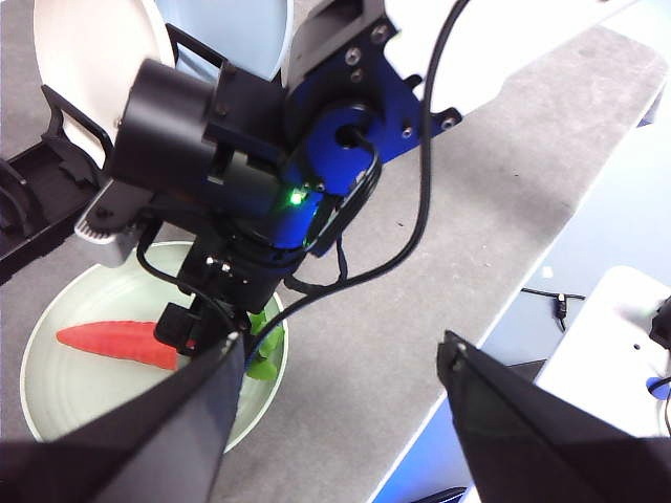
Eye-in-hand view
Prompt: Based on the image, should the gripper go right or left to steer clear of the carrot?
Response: right

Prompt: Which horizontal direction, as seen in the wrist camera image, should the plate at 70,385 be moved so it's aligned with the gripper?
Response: right

